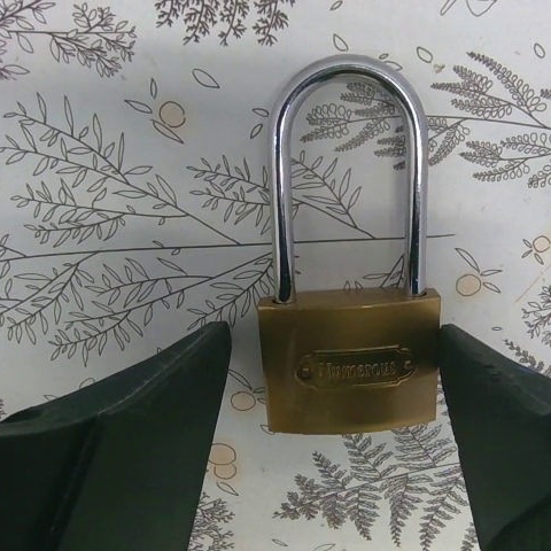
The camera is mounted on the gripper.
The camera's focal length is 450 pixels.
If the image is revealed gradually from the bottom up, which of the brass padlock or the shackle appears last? The shackle.
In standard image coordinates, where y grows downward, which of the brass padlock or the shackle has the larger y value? The brass padlock.
